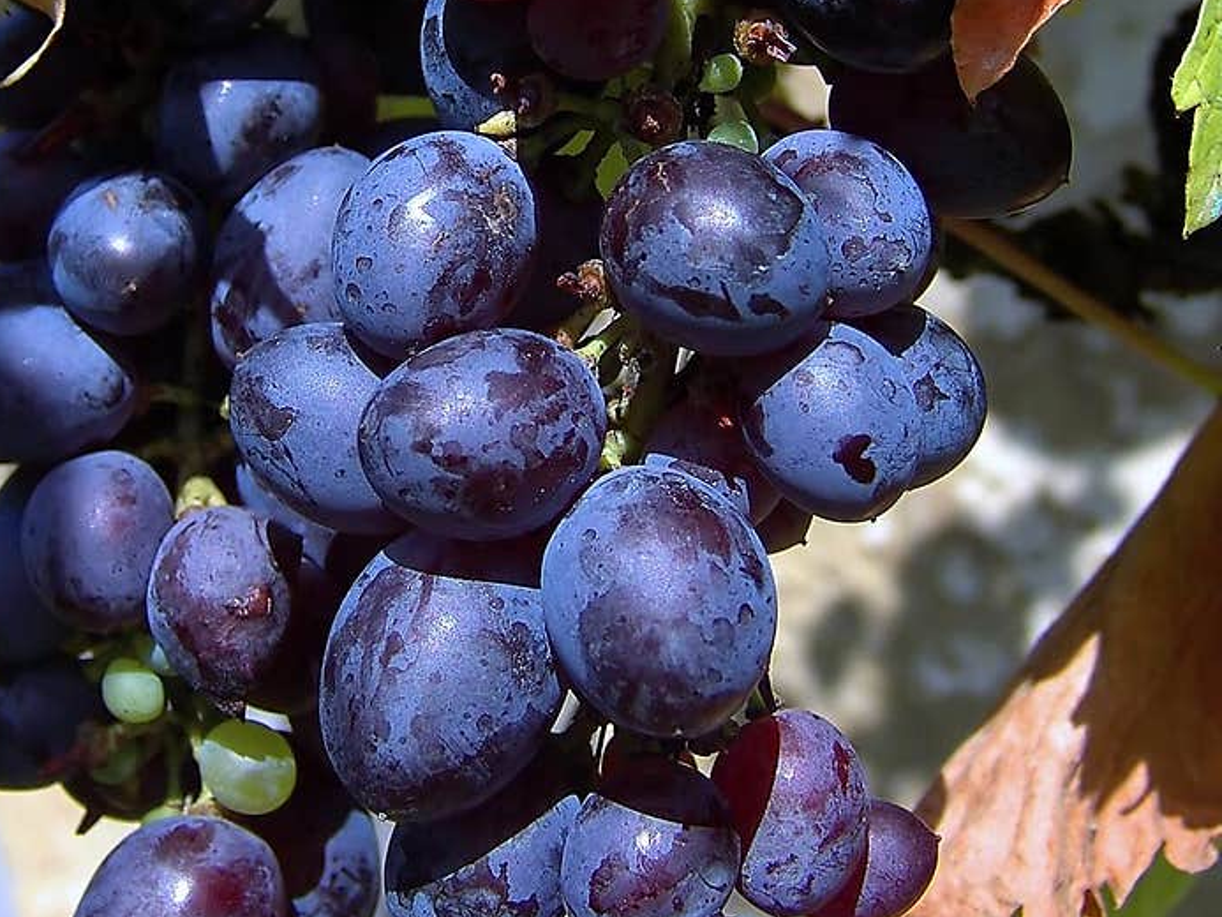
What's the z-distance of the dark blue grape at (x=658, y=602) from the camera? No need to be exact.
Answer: 20 centimetres
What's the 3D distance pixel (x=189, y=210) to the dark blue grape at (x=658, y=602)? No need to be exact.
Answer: 7 centimetres
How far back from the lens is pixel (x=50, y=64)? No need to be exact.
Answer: 26 centimetres
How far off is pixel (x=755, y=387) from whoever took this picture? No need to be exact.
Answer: 21 centimetres
